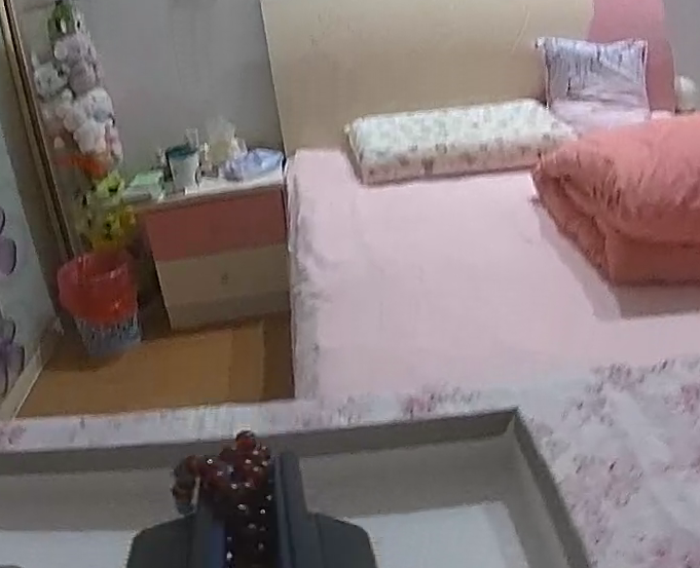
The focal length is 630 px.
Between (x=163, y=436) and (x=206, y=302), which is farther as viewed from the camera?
(x=206, y=302)

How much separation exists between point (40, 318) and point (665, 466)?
2.069 metres

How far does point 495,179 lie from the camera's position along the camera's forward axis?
5.572 ft

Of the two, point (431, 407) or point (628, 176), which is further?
point (628, 176)

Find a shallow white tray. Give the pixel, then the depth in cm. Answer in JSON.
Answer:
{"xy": [536, 478], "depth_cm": 25.6}

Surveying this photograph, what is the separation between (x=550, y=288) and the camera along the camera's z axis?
44.86 inches

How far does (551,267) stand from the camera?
1210 millimetres

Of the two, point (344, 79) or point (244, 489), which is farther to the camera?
point (344, 79)

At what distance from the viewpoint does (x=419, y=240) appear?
4.518 feet

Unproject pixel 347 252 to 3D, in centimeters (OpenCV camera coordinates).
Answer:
(-0.4, -6.8, 136.0)

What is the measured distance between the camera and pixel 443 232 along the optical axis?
4.592 ft

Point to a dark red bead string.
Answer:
(243, 534)

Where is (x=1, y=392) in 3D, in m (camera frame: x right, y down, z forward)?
(-1.006, 0.313, 1.619)

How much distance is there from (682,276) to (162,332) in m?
1.599

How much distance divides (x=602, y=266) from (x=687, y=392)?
89.9cm

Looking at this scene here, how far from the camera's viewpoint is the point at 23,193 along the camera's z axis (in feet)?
6.330

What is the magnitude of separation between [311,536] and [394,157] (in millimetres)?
1696

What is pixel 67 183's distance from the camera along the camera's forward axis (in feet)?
6.683

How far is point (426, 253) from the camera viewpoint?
1.315 metres
